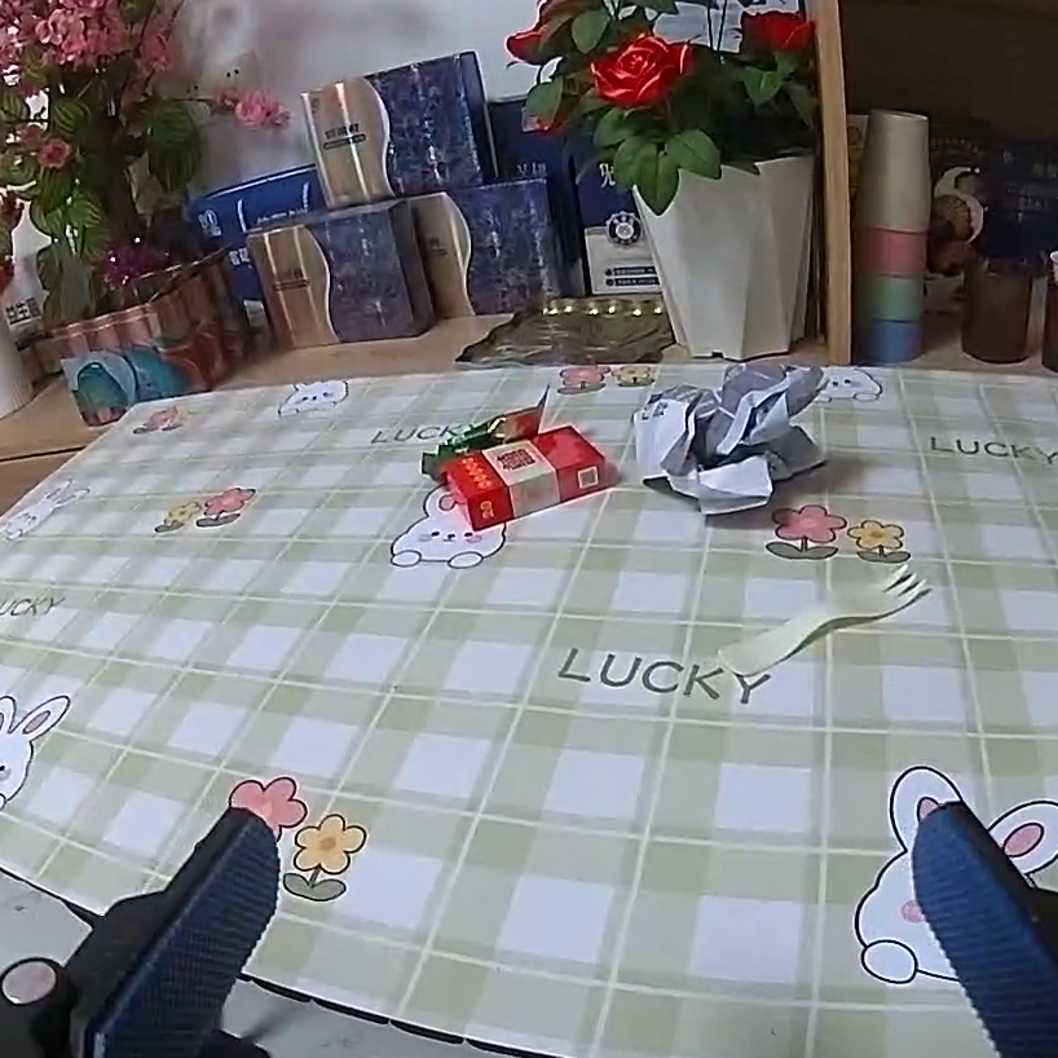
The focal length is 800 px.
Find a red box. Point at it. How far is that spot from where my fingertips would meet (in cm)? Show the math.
Where the fingertips would meet: pixel (605, 814), depth ≈ 12.9 cm
Red box: pixel (515, 480), depth ≈ 46.5 cm
Ahead = object depth - fingertip depth = 46.5 - 12.9 = 33.6 cm
Right of the fingertips ≈ -5.0 cm
Down from the fingertips ≈ -10.4 cm
Total distance = √(ahead² + right² + down²) = √(33.6² + (-5.0)² + (-10.4)²) = 35.5 cm
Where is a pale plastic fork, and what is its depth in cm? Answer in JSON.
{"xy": [889, 598], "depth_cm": 37.7}
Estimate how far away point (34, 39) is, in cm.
68.0
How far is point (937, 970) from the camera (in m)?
0.224
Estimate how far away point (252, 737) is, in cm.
34.9
